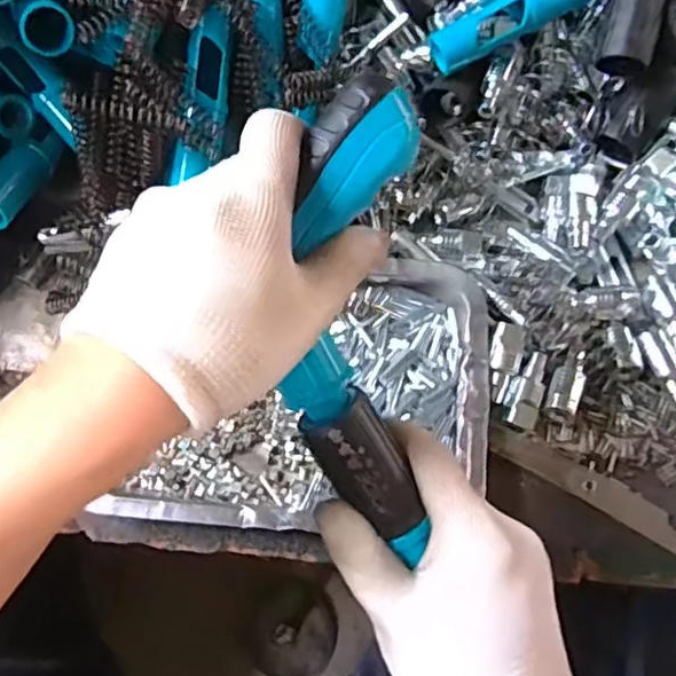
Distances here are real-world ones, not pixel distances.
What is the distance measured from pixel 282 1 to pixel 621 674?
544 mm

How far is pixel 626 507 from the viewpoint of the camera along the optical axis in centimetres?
42.2

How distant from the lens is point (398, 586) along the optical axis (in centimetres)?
28.8

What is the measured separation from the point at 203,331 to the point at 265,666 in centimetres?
81.0

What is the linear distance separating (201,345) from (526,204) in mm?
334

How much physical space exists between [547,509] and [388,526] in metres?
0.17

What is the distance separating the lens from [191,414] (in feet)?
0.74

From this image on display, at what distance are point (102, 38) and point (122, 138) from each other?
0.194ft

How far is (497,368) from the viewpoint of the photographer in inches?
17.32

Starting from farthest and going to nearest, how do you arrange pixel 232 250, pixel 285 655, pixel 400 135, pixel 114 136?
pixel 285 655 → pixel 114 136 → pixel 400 135 → pixel 232 250

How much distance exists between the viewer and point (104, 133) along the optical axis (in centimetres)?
40.0

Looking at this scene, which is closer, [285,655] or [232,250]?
[232,250]

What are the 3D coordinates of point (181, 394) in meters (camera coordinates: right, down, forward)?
(-0.053, 0.019, 0.220)

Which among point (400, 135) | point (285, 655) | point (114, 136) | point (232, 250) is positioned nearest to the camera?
point (232, 250)

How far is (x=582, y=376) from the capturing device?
0.43 m

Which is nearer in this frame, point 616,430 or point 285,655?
point 616,430

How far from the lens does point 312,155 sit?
264mm

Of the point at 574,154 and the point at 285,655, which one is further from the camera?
the point at 285,655

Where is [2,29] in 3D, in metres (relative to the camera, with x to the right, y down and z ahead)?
(-0.217, -0.200, 0.404)

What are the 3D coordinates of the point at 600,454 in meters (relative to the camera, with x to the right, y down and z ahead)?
(0.164, 0.072, 0.434)

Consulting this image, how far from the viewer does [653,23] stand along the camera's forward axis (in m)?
0.42

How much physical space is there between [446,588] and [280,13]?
13.97 inches

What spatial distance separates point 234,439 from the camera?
42.8 cm
